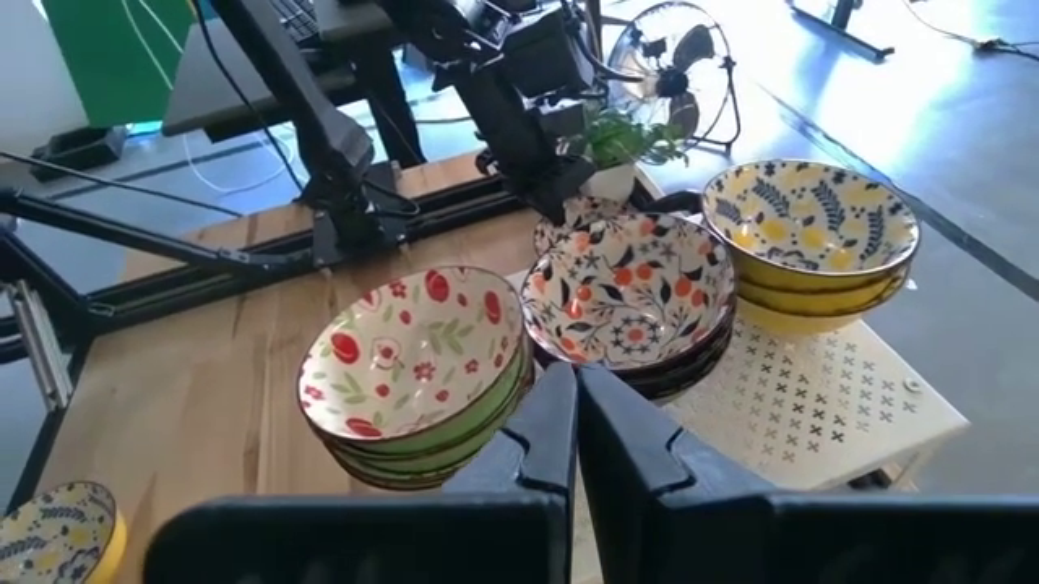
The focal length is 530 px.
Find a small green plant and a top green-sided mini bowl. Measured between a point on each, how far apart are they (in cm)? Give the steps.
Small green plant: at (622, 140), depth ~ 62.9 cm
Top green-sided mini bowl: at (406, 362), depth ~ 31.4 cm
Offset in the image plane ~ 29.0 cm
Depth offset = 62.9 - 31.4 = 31.5 cm
Distance = sqrt(offset in the image plane**2 + depth offset**2) = sqrt(29.0**2 + 31.5**2) = 42.8 cm
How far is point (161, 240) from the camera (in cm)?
62.2
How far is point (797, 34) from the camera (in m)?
3.162
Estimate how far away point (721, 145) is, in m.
2.448
